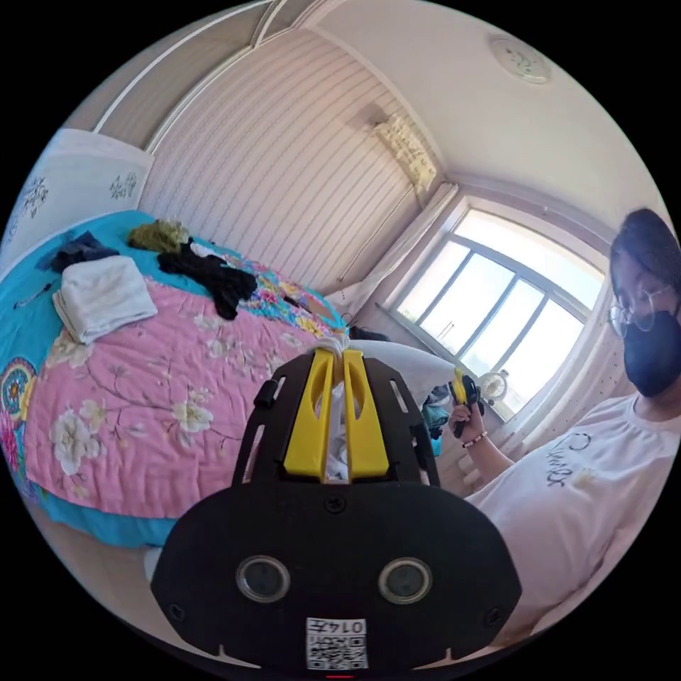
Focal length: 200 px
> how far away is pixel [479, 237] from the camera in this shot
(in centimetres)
189 cm
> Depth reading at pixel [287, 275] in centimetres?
209 cm
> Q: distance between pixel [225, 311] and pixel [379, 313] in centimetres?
198 cm
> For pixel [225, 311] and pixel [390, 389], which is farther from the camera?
Pixel [225, 311]
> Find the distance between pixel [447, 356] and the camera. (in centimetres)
192 cm
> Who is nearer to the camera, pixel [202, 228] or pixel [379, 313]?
Pixel [202, 228]
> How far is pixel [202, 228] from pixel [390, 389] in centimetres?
207 cm
